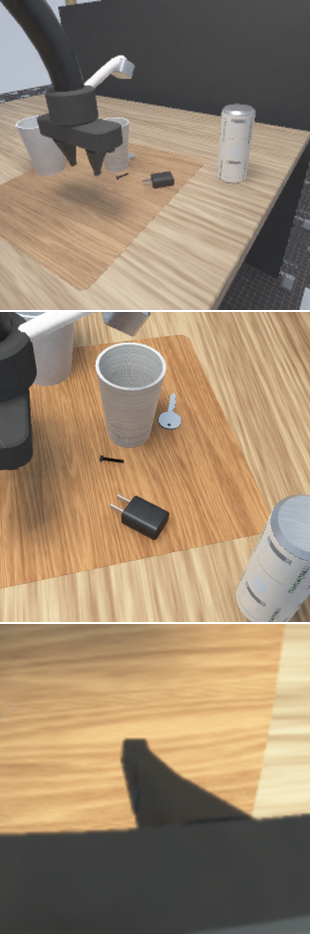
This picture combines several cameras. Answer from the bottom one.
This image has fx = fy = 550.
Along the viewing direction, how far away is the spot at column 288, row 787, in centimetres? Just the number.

28.2

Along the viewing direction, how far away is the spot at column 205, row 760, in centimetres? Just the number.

25.5

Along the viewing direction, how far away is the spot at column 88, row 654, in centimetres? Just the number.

20.7

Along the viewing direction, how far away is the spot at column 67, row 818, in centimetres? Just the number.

26.1

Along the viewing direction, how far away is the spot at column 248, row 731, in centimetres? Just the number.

25.0

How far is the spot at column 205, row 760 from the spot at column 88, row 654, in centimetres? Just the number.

8.0

